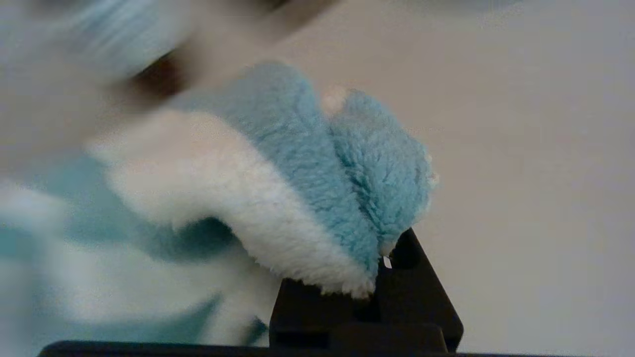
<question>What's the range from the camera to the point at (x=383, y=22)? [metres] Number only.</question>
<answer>0.281</answer>
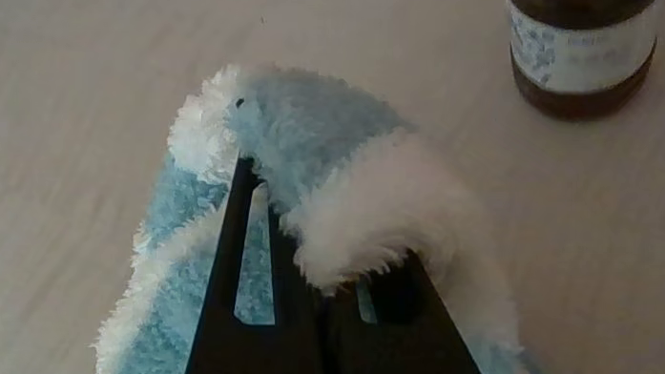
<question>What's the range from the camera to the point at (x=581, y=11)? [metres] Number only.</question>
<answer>0.247</answer>
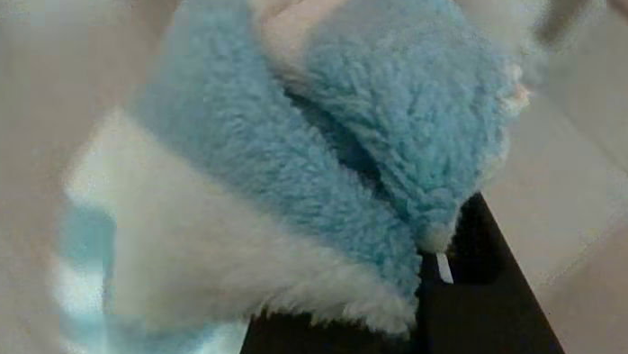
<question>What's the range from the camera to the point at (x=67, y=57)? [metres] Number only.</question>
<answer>0.623</answer>
